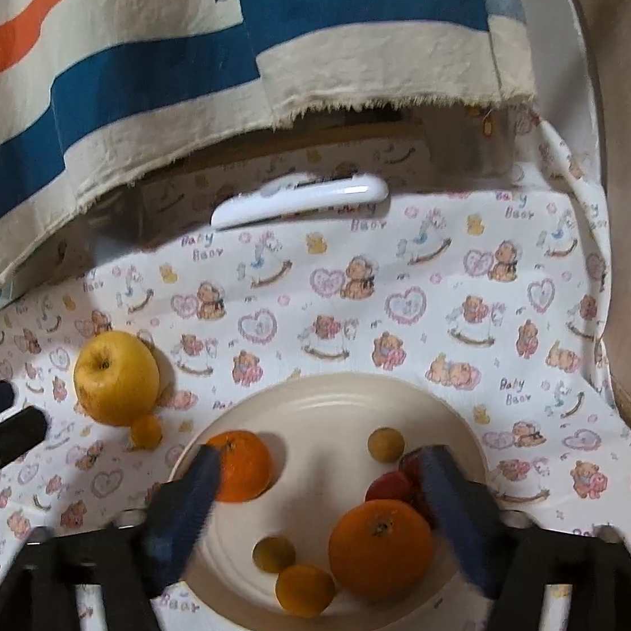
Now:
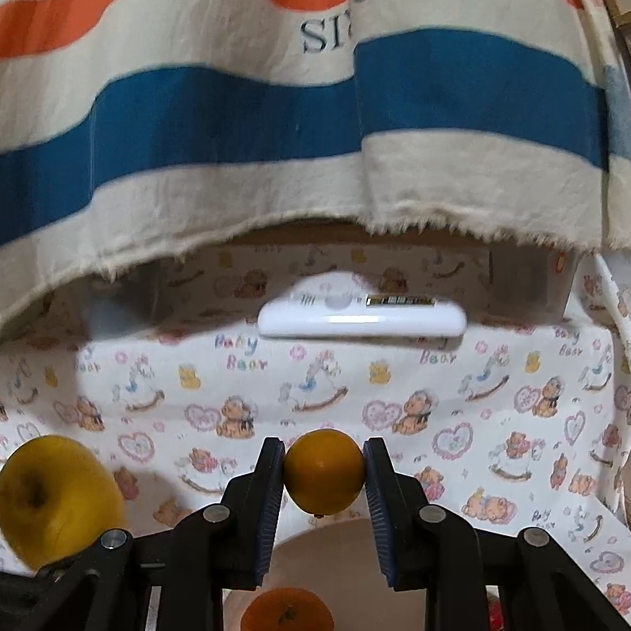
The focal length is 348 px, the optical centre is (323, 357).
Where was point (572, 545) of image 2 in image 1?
[548, 420]
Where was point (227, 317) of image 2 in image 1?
[199, 225]
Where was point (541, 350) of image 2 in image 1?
[482, 213]
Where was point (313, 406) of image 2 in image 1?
[266, 280]
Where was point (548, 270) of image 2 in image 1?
[478, 137]
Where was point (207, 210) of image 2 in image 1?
[148, 145]
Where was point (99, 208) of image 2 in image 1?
[69, 166]
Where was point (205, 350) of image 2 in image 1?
[175, 250]
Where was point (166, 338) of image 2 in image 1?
[148, 248]
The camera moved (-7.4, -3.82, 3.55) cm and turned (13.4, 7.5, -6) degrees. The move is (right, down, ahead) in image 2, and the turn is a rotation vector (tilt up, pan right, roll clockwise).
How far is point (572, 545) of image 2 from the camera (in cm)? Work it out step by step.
Same point in image 1: (548, 420)
Lens distortion: too large to triangulate
Depth by eye ≈ 21.9 cm
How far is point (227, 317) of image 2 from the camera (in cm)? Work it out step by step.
Same point in image 1: (199, 225)
Lens distortion: too large to triangulate
Depth by eye ≈ 27.6 cm
